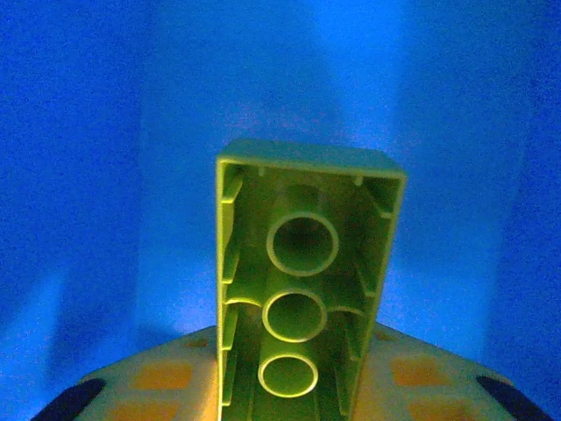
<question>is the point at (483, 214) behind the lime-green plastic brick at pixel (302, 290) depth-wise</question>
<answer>yes</answer>
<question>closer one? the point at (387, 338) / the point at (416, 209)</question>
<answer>the point at (387, 338)</answer>
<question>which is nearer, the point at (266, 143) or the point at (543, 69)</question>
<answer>the point at (266, 143)</answer>
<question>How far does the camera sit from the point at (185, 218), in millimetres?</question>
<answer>~116mm</answer>
